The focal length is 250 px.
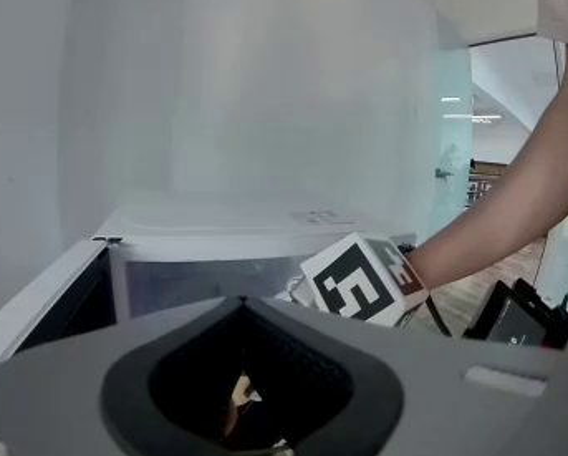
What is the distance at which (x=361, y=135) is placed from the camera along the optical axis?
4.745ft

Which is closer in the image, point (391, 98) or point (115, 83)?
point (115, 83)

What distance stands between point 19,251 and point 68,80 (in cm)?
73.8

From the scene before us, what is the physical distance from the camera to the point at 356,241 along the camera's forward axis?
19.1 cm

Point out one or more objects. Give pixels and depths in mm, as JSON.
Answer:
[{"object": "microwave", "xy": [224, 247], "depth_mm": 286}]

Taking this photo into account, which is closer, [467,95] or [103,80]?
[103,80]

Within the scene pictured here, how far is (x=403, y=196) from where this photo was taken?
1.790 meters

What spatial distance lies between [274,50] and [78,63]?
0.937 meters

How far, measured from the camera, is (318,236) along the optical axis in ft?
1.092

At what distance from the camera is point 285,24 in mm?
1026

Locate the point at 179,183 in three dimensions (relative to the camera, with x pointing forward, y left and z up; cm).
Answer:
(106.3, 47.5, 19.6)

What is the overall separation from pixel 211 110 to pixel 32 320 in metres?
1.109

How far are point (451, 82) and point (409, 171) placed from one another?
967mm

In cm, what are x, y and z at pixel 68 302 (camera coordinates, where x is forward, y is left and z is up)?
(14.1, 14.9, -6.2)

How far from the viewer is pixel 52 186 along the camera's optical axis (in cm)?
76.2

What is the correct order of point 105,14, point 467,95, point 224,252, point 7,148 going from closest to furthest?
point 224,252 → point 7,148 → point 105,14 → point 467,95

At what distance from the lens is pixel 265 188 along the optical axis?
1.262 meters

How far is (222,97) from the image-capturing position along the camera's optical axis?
1.020 m
